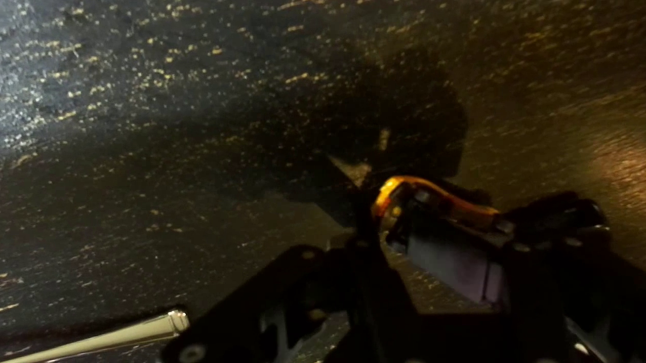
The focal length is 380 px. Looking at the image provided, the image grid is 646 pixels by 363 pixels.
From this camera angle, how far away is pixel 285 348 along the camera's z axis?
0.106 m

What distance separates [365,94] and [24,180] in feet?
0.455

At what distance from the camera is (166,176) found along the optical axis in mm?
156

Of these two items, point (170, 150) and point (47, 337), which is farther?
point (47, 337)

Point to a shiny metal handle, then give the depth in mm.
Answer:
(123, 337), 184 mm

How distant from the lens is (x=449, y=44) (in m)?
0.152

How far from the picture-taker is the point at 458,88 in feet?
0.526

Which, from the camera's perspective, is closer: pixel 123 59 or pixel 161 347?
pixel 123 59

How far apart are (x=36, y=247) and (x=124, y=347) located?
0.216ft

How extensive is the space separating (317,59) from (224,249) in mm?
95

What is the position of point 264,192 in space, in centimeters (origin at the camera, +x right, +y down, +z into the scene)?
(-2.6, 0.5, 16.6)

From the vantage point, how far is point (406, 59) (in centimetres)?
15.1

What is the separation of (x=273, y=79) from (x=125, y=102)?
0.055m

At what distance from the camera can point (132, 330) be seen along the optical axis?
0.599 ft

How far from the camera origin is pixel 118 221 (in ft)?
0.526

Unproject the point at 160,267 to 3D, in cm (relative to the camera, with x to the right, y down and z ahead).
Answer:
(-7.5, 4.0, 17.3)

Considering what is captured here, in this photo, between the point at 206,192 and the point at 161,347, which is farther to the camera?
the point at 161,347

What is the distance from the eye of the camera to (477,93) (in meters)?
0.163
